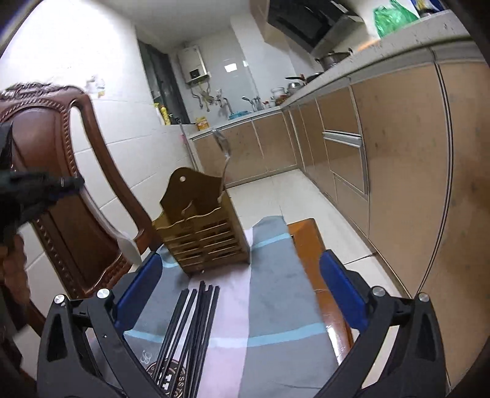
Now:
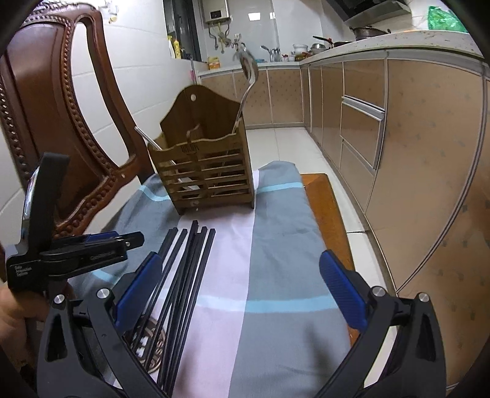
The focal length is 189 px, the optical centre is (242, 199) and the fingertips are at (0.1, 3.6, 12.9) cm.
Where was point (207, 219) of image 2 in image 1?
[212, 278]
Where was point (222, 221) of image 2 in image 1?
[223, 279]
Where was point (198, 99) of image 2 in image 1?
[187, 180]
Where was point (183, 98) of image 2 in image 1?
[174, 180]
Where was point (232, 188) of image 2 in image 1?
[228, 250]
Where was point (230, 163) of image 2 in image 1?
[221, 231]
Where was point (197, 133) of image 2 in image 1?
[191, 210]
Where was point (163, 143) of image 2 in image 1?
[165, 220]
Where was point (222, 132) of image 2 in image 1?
[210, 207]
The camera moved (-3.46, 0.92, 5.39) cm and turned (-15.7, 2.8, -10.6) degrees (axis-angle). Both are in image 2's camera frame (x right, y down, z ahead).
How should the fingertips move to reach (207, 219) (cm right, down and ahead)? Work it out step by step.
In image 1: (212, 278)
Lens distortion: too large to triangulate
Estimated depth ≈ 30.3 cm
Right of the camera = (x − centre x) × depth / focal length = (207 − 242) × 30.3 / 189 = -5.6 cm
Down from the camera = (y − centre y) × depth / focal length = (219 − 199) × 30.3 / 189 = 3.2 cm
From the fingertips = (right, down, depth) − fingertips = (-5.6, 3.2, 30.3) − (0.1, 3.6, 12.9) = (-5.7, -0.4, 17.4) cm
Would closing now pinch that exact spot? no
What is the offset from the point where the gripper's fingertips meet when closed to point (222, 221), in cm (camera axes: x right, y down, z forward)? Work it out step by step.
In image 1: (223, 279)
Lens distortion: small
Corrected for the turn = (223, 279) rotated by (15.7, -2.8, 10.6) degrees = (206, 218)
Shift in x = 206 − 222 = -16 px
Pixels from centre = 206 − 242 = -36 px
Depth = (focal length × move right − pixels from centre × move ahead) / shift = (189 × (-3.46) − (-36) × 5.39) / (-16) = (-653.94 − (-194.04)) / (-16) = -459.9 / (-16) = 28.7 cm
Right of the camera = (x − centre x) × depth / focal length = (222 − 242) × 28.7 / 189 = -3.0 cm
Down from the camera = (y − centre y) × depth / focal length = (221 − 199) × 28.7 / 189 = 3.3 cm
From the fingertips = (right, down, depth) − fingertips = (-3.0, 3.3, 28.7) − (0.1, 3.6, 12.9) = (-3.1, -0.3, 15.8) cm
Would closing now pinch that exact spot? no
